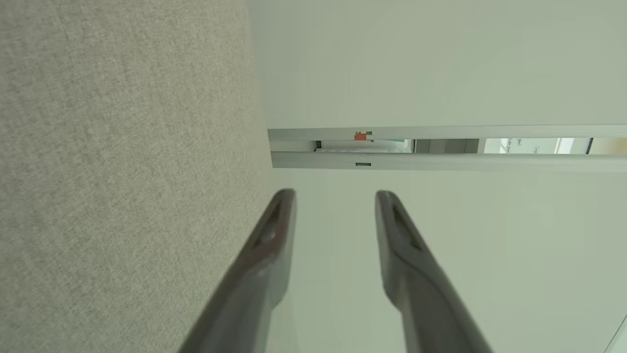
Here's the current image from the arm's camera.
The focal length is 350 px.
Query: Find the distance between the spot at x=504, y=182 and the camera. Tell me briefly.
Result: 0.777 m from the camera.
Query: Ranking the spot at x=563, y=3 and the spot at x=521, y=265 by distance from the camera, which comes out farther? Tell me briefly.
Result: Farther: the spot at x=521, y=265
Query: Need depth of the spot at x=68, y=157 from the camera. Answer in a sentence.
Result: Its depth is about 0.152 m.
